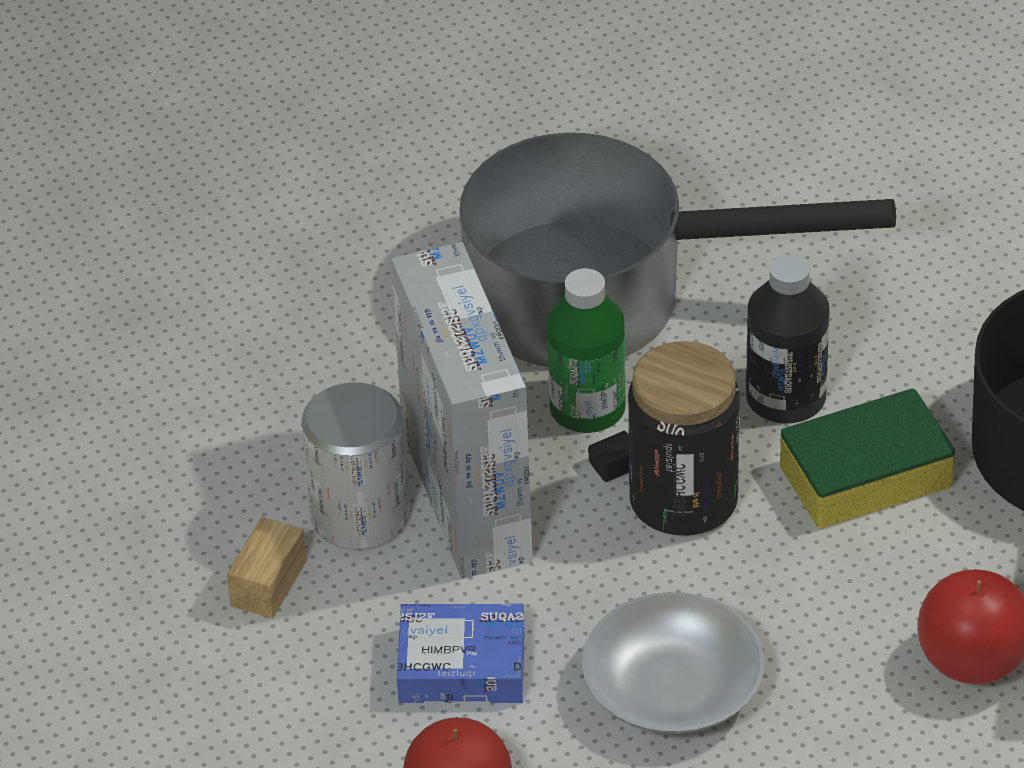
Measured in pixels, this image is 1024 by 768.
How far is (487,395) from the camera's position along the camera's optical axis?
2858 millimetres

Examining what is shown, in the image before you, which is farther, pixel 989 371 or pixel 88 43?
pixel 88 43

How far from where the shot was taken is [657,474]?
9.720 ft

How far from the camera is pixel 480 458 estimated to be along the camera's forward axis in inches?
114.21

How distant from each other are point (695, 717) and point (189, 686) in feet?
1.202

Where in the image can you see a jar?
[683, 438]

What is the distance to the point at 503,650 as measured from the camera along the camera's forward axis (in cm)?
290.0

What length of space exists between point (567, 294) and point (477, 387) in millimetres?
177

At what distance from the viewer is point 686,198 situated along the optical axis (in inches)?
128.61

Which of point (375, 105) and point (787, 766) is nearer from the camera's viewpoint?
point (787, 766)

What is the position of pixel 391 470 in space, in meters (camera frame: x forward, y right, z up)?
(2.962, -0.088, -0.063)

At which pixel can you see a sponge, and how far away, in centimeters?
(866, 458), 300.4 centimeters

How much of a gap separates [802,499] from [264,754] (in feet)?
1.497

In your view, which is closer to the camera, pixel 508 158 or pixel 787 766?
pixel 787 766

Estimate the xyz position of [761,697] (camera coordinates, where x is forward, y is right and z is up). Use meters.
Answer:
(2.899, 0.179, -0.225)

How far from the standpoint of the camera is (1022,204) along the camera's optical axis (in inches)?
127.96

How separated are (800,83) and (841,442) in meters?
0.452

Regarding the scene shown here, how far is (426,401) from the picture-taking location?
2.952m

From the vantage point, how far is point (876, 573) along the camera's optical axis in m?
2.979
